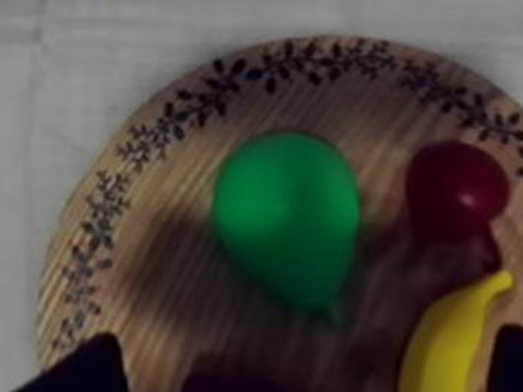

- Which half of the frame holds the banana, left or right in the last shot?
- right
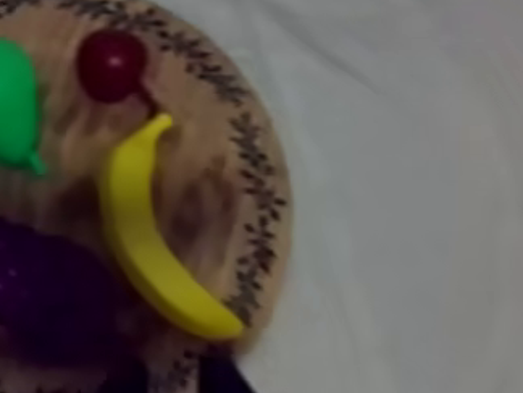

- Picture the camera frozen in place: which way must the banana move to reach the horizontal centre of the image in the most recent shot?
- right
